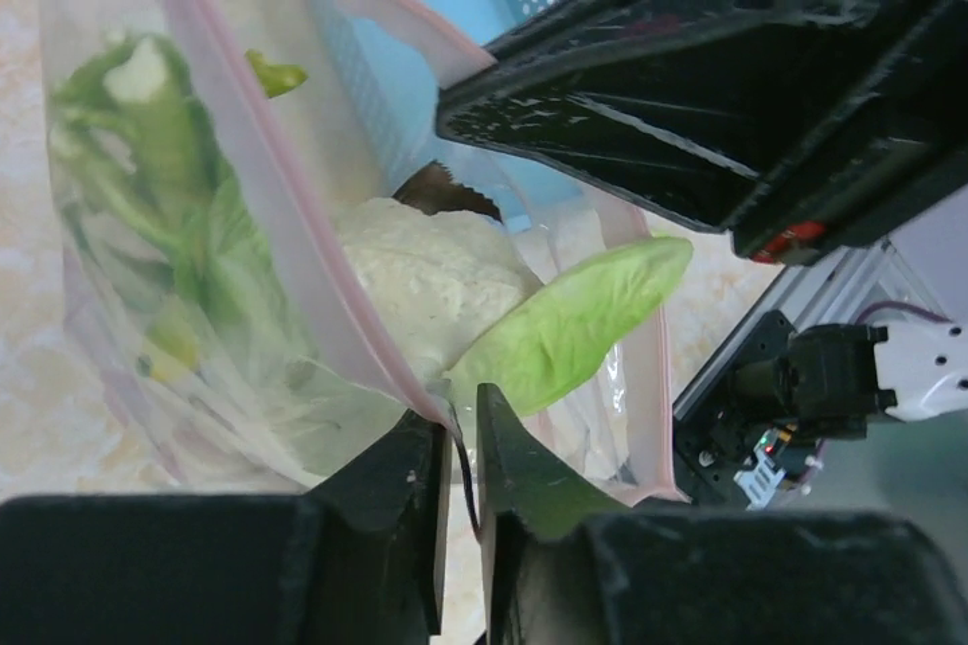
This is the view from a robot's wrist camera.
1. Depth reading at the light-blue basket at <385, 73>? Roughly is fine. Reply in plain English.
41 cm from the camera.
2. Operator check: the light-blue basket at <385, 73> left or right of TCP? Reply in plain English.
That's left.
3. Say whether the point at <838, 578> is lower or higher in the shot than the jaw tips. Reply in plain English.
The point at <838, 578> is lower in the shot.
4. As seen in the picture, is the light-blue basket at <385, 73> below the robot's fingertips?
No.
